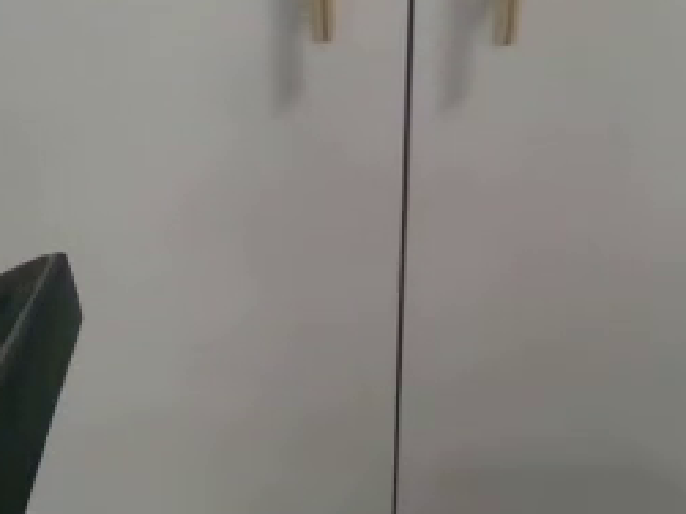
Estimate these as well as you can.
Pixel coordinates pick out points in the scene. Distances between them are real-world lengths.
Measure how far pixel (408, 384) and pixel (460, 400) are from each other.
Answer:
3.7 centimetres
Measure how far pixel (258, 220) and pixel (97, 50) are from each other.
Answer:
11.8 centimetres
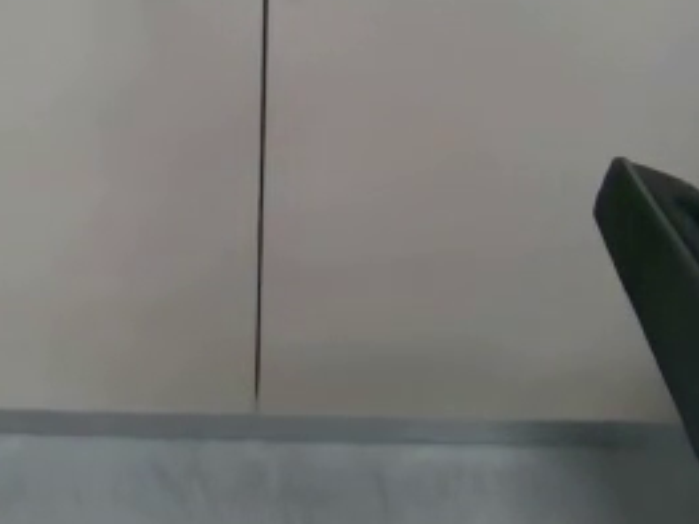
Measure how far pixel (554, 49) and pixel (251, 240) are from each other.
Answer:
23.0 centimetres
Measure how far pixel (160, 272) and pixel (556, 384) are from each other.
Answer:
34.4 centimetres
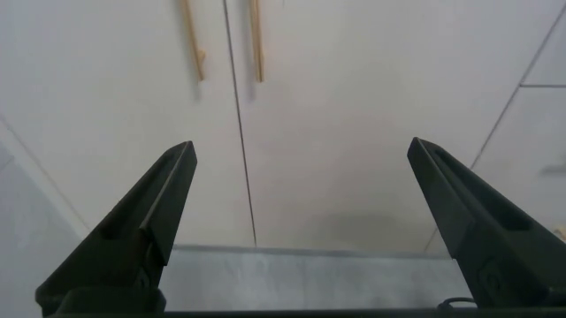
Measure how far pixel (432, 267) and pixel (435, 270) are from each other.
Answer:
1.2 centimetres
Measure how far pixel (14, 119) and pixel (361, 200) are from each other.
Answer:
59.4 centimetres
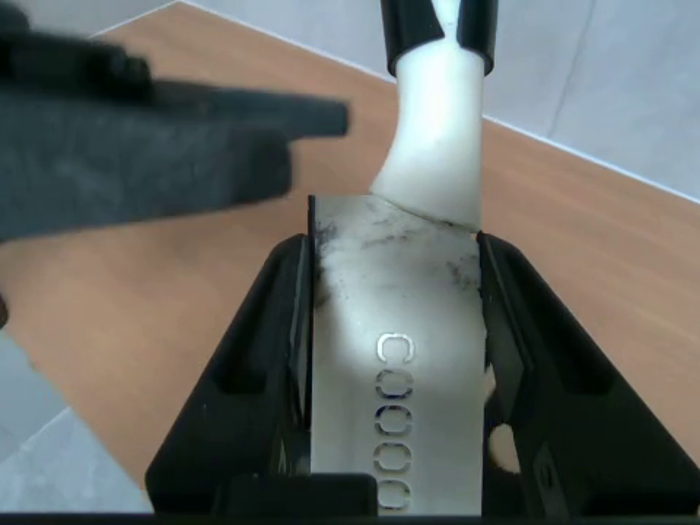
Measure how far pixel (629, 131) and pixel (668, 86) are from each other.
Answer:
6.2 centimetres
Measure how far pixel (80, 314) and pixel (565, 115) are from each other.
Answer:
57.7 centimetres
